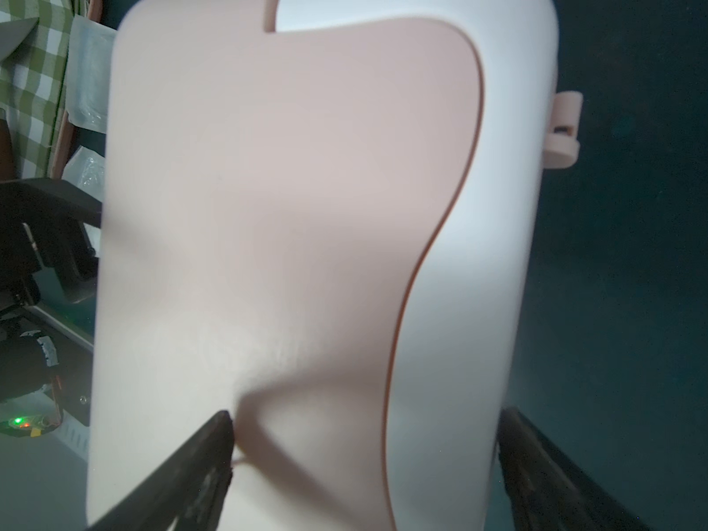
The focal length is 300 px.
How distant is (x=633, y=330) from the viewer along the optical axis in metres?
0.189

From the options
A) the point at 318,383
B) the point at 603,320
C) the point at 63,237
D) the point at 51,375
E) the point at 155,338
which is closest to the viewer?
the point at 318,383

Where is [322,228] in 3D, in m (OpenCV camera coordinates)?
(-0.008, -0.009, 0.080)

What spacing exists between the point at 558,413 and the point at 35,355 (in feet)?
1.681

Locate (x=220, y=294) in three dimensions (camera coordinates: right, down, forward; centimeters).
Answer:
(-4.4, 0.9, 9.8)

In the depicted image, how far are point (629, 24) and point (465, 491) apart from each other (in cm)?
26.7

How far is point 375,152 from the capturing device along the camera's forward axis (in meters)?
0.072

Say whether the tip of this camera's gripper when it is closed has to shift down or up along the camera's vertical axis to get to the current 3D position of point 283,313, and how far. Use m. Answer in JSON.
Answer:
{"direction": "up", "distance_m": 0.036}

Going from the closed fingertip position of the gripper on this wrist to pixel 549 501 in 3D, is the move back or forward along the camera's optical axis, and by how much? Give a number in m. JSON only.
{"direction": "back", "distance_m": 0.026}

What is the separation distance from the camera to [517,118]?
0.063 metres

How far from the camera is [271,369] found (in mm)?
97

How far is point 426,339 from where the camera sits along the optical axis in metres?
0.078

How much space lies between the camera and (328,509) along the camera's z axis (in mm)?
93

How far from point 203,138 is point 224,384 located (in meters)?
0.077

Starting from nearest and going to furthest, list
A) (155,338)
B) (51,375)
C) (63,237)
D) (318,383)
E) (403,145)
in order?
(403,145), (318,383), (155,338), (63,237), (51,375)

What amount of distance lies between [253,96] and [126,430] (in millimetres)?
136

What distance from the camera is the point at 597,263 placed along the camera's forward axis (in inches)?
7.64

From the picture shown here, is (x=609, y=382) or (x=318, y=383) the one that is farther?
(x=609, y=382)

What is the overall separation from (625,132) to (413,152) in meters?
0.205

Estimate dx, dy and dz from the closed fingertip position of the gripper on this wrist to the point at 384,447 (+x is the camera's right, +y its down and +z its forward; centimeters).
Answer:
(0.6, -0.1, -1.0)

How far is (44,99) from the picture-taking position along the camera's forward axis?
0.353 meters

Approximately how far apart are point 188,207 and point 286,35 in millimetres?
57

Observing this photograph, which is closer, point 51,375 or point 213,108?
point 213,108

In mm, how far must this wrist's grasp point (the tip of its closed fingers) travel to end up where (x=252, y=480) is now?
42

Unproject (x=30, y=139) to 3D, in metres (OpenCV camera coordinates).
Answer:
(-0.389, -0.141, 0.362)

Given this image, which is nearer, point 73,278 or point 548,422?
point 73,278

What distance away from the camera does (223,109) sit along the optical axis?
91 millimetres
